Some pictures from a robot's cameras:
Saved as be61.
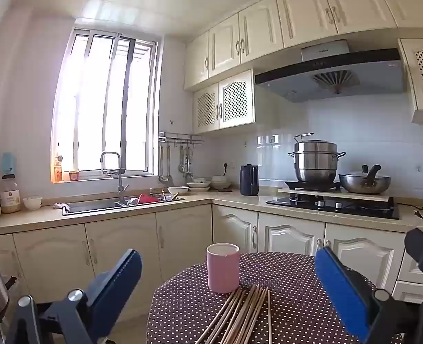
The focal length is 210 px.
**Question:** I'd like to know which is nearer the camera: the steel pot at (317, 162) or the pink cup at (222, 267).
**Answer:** The pink cup

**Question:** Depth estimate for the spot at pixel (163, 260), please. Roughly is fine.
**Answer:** 1.23 m

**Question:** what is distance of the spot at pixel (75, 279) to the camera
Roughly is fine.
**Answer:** 0.85 m

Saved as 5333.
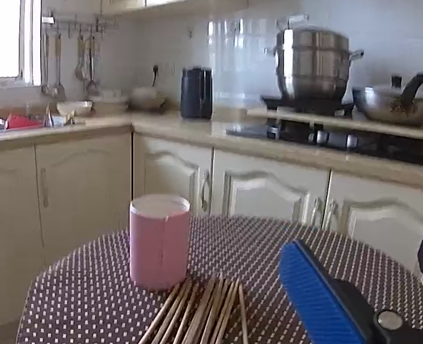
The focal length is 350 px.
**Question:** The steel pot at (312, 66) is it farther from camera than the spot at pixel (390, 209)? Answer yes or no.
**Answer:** Yes

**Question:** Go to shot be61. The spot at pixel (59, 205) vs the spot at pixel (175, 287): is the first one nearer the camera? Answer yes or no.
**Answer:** No

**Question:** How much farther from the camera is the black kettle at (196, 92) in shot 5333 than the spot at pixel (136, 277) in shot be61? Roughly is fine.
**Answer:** 1.41 m

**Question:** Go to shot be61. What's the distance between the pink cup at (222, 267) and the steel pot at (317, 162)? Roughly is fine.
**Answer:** 0.93 m

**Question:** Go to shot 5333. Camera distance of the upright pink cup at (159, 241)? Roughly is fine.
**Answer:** 0.44 m

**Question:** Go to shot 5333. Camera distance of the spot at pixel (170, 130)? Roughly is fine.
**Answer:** 1.28 m

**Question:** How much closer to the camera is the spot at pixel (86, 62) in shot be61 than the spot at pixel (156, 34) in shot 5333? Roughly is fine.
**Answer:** 0.55 m

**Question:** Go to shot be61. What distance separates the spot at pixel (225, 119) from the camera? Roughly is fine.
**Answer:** 1.76 m

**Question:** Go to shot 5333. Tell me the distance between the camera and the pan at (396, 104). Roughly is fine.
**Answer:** 0.93 m

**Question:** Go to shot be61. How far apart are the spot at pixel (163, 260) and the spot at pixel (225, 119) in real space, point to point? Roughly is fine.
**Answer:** 1.21 m

